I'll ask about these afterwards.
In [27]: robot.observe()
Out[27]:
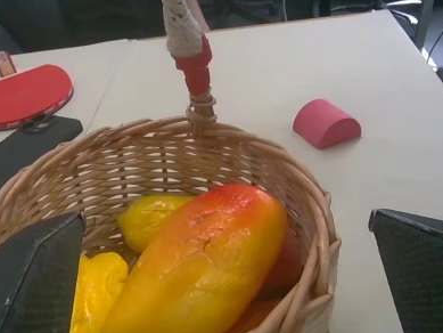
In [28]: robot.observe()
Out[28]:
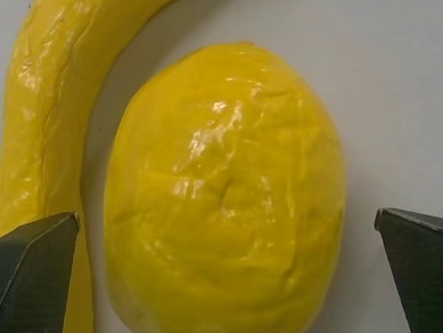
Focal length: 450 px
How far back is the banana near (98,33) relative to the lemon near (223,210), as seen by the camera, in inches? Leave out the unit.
2.0
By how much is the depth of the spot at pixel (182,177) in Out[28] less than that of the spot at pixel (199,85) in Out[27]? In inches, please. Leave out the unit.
8.6
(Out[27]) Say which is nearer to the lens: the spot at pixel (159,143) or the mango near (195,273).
mango near (195,273)
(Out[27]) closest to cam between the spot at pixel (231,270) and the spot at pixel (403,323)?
spot at pixel (403,323)
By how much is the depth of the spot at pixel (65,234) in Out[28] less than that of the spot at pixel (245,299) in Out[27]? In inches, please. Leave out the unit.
5.5
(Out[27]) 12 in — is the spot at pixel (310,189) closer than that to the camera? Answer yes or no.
Yes
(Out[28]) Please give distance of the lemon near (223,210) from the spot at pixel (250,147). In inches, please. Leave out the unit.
0.5
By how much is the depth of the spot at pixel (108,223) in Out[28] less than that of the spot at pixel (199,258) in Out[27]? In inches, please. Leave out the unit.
5.3
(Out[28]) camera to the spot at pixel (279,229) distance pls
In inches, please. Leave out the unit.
3.0
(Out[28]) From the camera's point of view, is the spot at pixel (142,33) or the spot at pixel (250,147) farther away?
spot at pixel (142,33)
